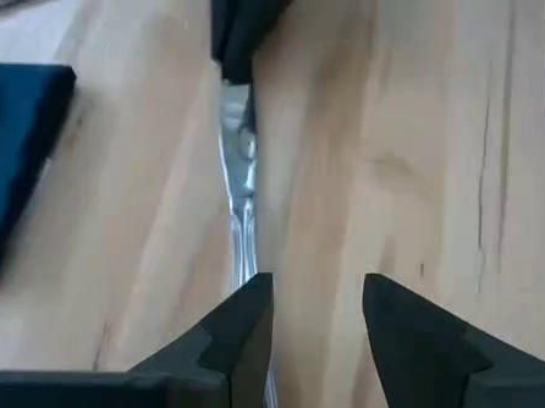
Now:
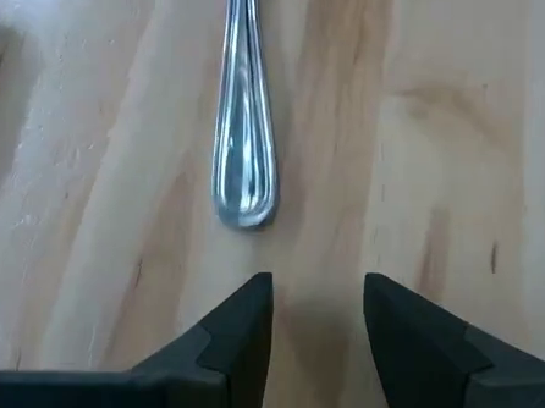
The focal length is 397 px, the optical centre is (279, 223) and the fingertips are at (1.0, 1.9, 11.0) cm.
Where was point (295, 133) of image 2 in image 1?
[299, 182]
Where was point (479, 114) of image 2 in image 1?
[418, 178]
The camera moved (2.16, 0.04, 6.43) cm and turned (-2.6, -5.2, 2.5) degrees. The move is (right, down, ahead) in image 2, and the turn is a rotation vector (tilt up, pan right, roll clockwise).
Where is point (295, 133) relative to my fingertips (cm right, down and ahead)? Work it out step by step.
Same point in image 1: (299, 182)
Lens distortion: small
With the camera's turn undone = (299, 182) rotated by (2.6, 5.2, -2.5) degrees = (333, 162)
Disparity in x = 333 - 295 = 38 px
Pixels from centre = 333 - 279 = 54 px
Depth = (focal length × move right - pixels from centre × move ahead) / disparity = (397 × 2.16 - 54 × 6.43) / 38 = (857.52 - 347.22) / 38 = 510.3 / 38 = 13.4 cm
Right of the camera = (x - centre x) × depth / focal length = (295 - 279) × 13.4 / 397 = 0.5 cm
Down from the camera = (y - centre y) × depth / focal length = (133 - 223) × 13.4 / 397 = -3.0 cm
Offset = (right, down, depth) - fingertips = (0.5, -3.0, 13.4) - (1.0, 1.9, 11.0) = (-0.5, -4.9, 2.4) cm
Between the fingers? no
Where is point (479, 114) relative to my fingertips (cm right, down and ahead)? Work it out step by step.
Same point in image 1: (418, 178)
Lens distortion: small
With the camera's turn undone = (418, 178) rotated by (2.6, 5.2, -2.5) degrees = (458, 151)
Disparity in y = 151 - 114 = 37 px
Pixels from centre = 151 - 223 = -72 px
Depth = (focal length × move down - pixels from centre × move ahead) / disparity = (397 × 0.04 - (-72) × 6.43) / 37 = (15.88 - (-462.96)) / 37 = 478.84 / 37 = 12.9 cm
Right of the camera = (x - centre x) × depth / focal length = (479 - 279) × 12.9 / 397 = 6.5 cm
Down from the camera = (y - centre y) × depth / focal length = (114 - 223) × 12.9 / 397 = -3.5 cm
Offset = (right, down, depth) - fingertips = (6.5, -3.5, 12.9) - (1.0, 1.9, 11.0) = (5.5, -5.4, 1.9) cm
Between the fingers? no
